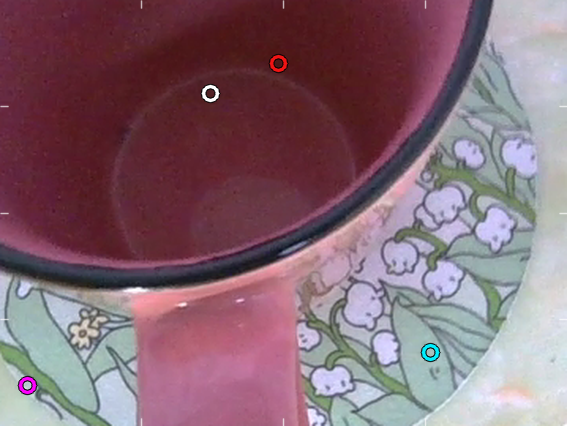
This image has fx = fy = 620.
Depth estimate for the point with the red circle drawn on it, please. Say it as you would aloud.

Nineteen centimetres

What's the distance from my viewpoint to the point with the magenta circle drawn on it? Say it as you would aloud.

Eighteen centimetres

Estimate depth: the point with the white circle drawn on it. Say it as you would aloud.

Nineteen centimetres

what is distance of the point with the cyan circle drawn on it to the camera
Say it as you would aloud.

Eighteen centimetres

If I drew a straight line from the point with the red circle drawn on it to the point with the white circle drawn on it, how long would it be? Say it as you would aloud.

Two centimetres

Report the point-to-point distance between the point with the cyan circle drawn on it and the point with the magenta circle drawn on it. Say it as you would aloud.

Twelve centimetres

